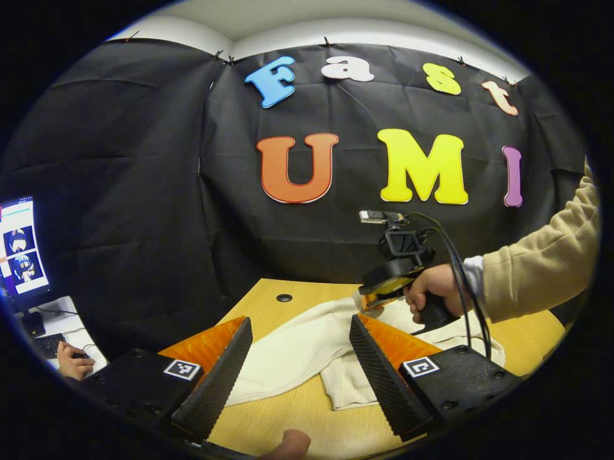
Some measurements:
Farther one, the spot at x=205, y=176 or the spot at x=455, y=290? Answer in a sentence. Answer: My answer is the spot at x=205, y=176.
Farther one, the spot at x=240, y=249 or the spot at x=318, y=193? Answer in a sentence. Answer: My answer is the spot at x=240, y=249.
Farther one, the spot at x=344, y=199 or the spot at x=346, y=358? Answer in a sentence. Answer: My answer is the spot at x=344, y=199.
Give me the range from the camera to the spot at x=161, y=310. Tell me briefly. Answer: Around 65.4 centimeters.
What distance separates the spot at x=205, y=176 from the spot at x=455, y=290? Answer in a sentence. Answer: It's about 88.0 centimeters.
